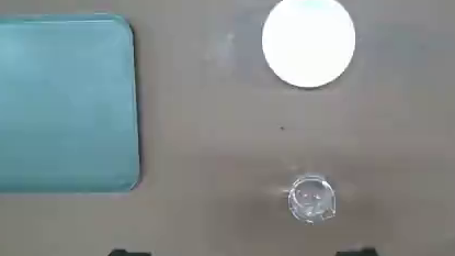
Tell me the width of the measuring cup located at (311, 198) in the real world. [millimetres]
roughly 70 mm

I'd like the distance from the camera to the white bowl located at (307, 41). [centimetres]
roughly 57.9 cm

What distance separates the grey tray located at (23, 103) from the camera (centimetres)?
roughly 60.4 cm

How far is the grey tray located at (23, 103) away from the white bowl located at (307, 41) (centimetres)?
roughly 41.4 cm

